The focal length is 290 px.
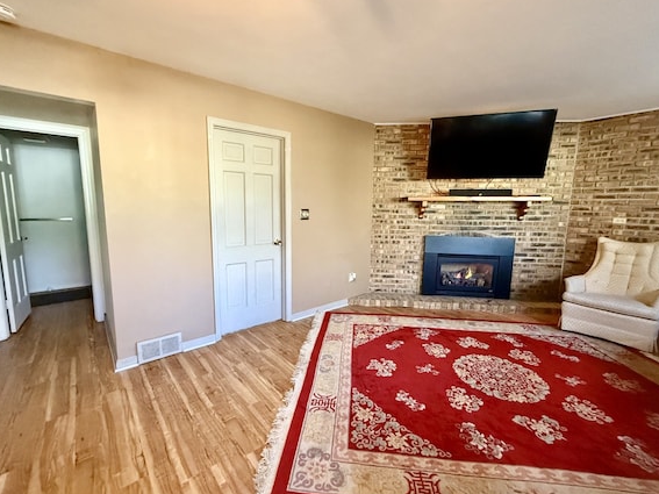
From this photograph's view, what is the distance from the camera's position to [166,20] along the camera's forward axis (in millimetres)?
1663

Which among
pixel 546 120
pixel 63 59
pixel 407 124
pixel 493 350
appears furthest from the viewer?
pixel 407 124

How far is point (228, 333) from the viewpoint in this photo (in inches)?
117

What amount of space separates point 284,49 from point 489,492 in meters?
2.80

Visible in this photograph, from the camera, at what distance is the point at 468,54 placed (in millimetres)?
2094

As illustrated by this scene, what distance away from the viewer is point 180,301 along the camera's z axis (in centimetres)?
254

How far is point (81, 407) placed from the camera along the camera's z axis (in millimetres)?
1859

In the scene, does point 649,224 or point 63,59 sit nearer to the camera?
point 63,59

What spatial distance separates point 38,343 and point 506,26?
4.46 metres

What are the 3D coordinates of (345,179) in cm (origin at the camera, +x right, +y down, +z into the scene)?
(19, -85, 365)

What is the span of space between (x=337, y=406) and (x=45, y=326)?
128 inches

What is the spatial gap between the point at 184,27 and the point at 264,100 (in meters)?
1.13

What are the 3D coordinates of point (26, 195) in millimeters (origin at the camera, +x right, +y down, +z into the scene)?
(-3840, -650, 3535)

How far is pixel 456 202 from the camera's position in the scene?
399 cm

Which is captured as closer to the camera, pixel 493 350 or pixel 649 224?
pixel 493 350

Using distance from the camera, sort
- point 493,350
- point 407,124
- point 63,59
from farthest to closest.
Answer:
point 407,124
point 493,350
point 63,59

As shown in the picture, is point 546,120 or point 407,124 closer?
point 546,120

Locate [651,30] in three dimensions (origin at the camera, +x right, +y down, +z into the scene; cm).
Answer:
(193, -130, 179)

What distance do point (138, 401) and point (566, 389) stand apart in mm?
3002

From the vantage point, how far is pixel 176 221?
243 centimetres

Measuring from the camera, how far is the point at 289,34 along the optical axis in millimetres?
1823

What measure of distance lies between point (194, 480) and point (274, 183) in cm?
249

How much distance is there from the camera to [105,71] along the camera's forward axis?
2001 millimetres
